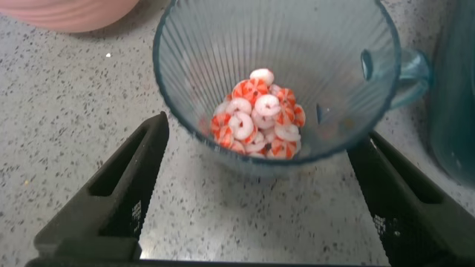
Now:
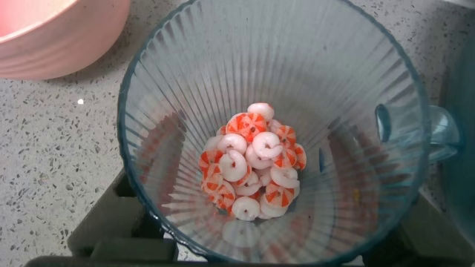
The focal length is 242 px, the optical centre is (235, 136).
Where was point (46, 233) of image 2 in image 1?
[84, 163]
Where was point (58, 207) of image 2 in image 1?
[93, 143]
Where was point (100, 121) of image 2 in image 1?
[126, 72]
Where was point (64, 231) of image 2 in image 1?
[99, 162]
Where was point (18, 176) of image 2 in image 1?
[57, 117]
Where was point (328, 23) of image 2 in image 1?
out of view
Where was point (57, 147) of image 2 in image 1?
[90, 94]
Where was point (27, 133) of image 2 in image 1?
[62, 81]
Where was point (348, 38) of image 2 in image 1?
out of view
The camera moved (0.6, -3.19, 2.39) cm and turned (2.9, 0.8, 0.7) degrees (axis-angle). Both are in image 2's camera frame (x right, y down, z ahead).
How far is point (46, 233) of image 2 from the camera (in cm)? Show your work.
Same point in image 1: (84, 163)
Lens distortion: small
Corrected for the turn = (84, 163) rotated by (-2.9, -0.8, -0.7) degrees = (79, 178)
Shift in y = 178 − 233 = -55 px
Pixels from centre = 178 − 136 = 42 px
Depth = (focal length × move down − pixels from centre × move ahead) ÷ shift = (242 × (-3.19) − 42 × 2.39) ÷ (-55) = (-771.98 − 100.38) ÷ (-55) = -872.36 ÷ (-55) = 15.9 cm
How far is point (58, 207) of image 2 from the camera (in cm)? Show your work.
Same point in image 1: (93, 143)
Lens distortion: small
Corrected for the turn = (93, 143) rotated by (-2.9, -0.8, -0.7) degrees = (88, 157)
Shift in y = 157 − 207 = -50 px
Pixels from centre = 157 − 136 = 21 px
Depth = (focal length × move down − pixels from centre × move ahead) ÷ shift = (242 × (-3.19) − 21 × 2.39) ÷ (-50) = (-771.98 − 50.19) ÷ (-50) = -822.17 ÷ (-50) = 16.4 cm
